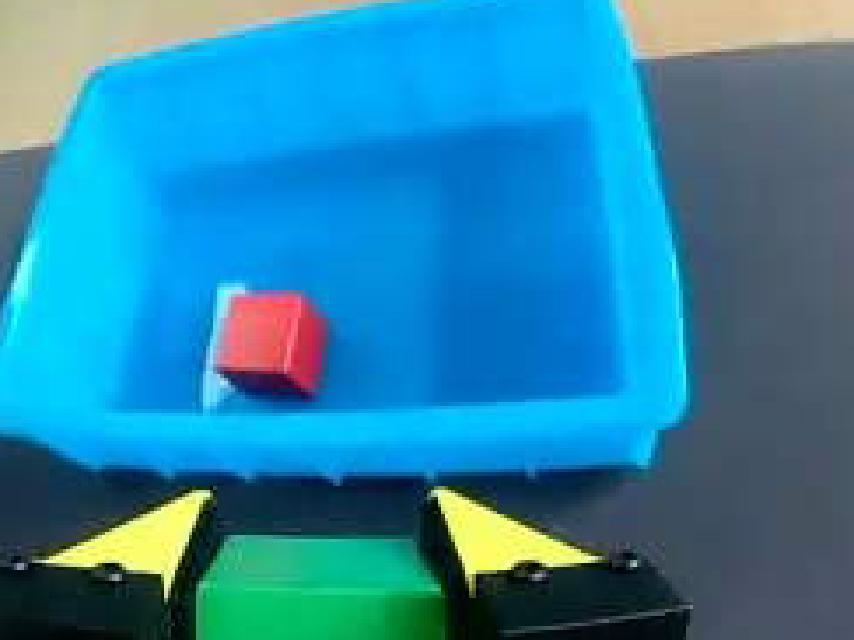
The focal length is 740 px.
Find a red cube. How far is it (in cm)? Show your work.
Position in the image: (271, 330)
Opposite edges: (220, 333), (323, 354)
Apparent size = sqrt((323 - 220)^2 + (354 - 333)^2) = 105 px
Physical size: about 3.8 cm
Depth = focal length * physical size / apparent size = 740 * 3.8 / 105 = 26.8 cm
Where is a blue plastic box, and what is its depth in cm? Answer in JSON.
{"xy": [435, 166], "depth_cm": 31.6}
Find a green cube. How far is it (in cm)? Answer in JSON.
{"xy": [320, 627], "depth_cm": 8.5}
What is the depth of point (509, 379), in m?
0.255
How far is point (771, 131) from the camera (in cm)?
27.4
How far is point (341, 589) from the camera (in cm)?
8.8
